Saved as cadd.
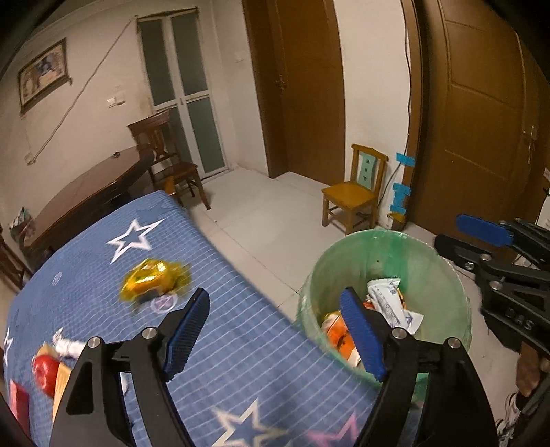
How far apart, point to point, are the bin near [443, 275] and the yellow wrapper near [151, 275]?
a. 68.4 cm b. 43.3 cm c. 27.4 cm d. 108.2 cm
b
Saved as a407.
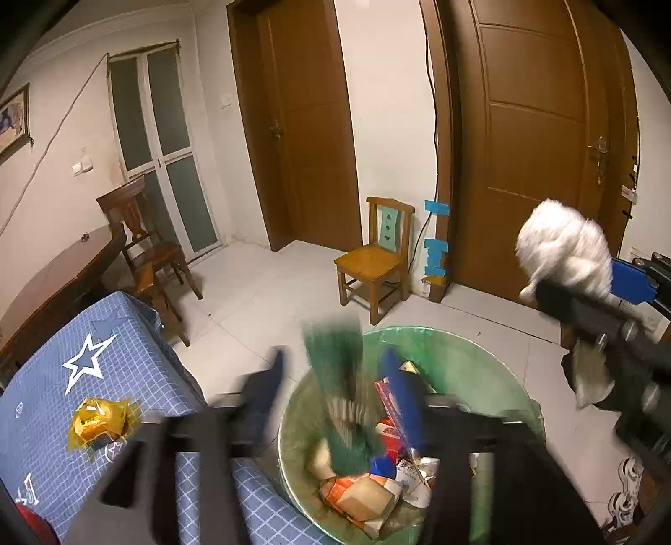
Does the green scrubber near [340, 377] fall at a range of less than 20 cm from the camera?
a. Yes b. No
a
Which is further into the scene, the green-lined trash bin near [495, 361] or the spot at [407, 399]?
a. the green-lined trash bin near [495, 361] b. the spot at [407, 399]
a
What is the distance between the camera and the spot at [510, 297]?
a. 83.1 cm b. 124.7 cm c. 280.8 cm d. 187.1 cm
b
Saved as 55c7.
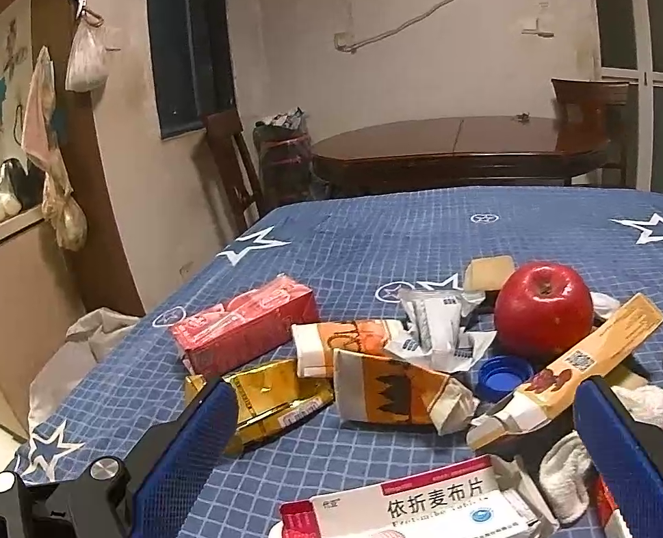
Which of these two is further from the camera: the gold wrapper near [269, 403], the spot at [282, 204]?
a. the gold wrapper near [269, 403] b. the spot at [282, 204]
b
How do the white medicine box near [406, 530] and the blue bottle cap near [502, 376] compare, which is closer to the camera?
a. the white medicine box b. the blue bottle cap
a
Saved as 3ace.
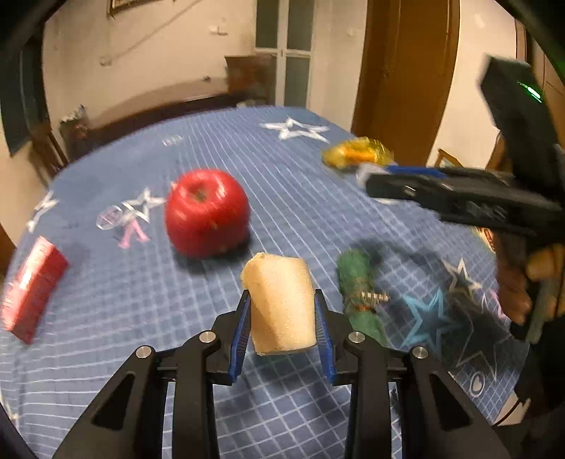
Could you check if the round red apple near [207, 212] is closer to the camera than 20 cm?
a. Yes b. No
a
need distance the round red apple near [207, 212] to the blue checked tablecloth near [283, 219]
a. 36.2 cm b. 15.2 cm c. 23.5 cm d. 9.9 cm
d
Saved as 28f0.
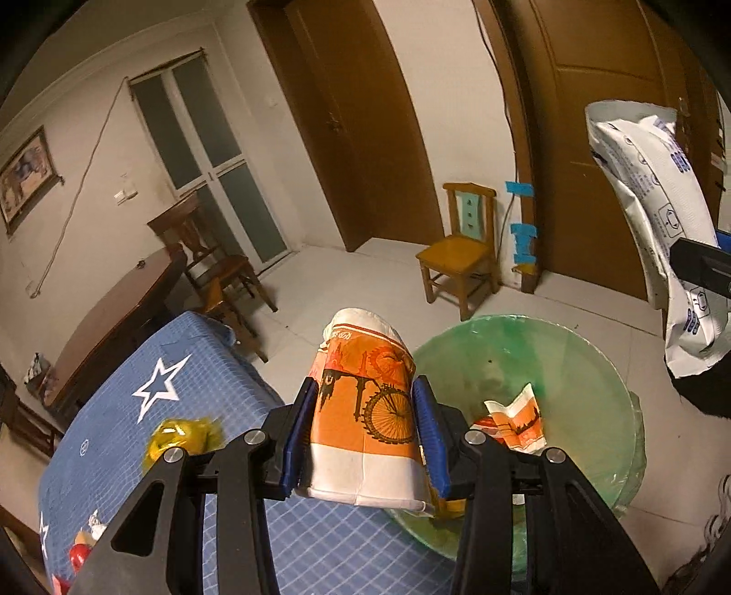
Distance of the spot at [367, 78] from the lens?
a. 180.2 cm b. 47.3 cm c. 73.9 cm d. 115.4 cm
d
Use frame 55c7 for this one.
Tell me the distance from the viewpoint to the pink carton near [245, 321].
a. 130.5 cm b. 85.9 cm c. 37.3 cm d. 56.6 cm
c
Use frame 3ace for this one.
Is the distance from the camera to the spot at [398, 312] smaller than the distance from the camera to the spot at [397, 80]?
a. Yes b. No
a
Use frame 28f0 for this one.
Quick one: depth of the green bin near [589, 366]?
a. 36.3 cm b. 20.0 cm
b
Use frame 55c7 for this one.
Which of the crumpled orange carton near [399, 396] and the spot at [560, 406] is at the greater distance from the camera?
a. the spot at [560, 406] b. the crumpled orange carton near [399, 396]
b
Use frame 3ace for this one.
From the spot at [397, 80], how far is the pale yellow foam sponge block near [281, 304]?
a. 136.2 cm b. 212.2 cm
b
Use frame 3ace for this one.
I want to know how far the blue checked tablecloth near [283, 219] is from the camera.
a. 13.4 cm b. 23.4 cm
b
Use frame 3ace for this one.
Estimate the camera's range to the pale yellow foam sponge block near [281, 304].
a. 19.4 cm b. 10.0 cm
b
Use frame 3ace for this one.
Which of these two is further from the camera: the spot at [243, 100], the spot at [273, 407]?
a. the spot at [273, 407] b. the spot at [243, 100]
b
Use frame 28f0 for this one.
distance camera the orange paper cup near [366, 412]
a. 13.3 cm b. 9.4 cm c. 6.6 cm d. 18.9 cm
b
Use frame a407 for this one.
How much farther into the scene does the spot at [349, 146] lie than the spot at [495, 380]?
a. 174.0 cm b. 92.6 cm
b
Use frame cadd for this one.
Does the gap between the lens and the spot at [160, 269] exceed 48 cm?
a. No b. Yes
a
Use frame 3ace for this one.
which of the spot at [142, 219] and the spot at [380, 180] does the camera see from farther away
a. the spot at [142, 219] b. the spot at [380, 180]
a
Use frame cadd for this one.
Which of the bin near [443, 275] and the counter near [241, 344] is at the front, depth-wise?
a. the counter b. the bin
a
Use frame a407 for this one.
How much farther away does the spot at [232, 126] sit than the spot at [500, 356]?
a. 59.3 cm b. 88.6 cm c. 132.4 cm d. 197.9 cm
a
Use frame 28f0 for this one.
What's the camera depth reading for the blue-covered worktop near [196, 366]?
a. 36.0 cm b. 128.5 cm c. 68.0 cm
a
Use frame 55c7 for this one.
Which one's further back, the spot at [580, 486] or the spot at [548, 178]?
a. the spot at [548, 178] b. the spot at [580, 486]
a
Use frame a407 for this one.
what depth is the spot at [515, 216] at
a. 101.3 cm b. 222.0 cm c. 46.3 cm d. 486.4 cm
a
